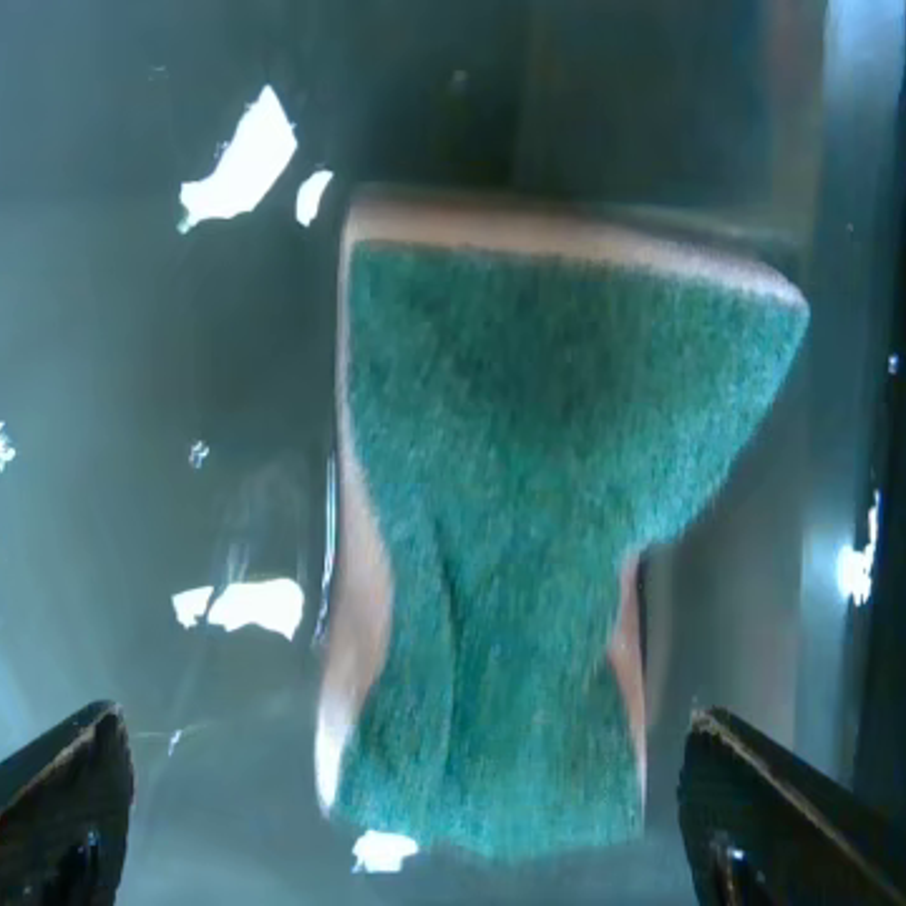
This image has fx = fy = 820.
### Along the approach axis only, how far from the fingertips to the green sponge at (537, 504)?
1.6 centimetres.

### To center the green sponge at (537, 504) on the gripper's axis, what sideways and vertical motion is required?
Go 1.6 centimetres right and 2.4 centimetres up.

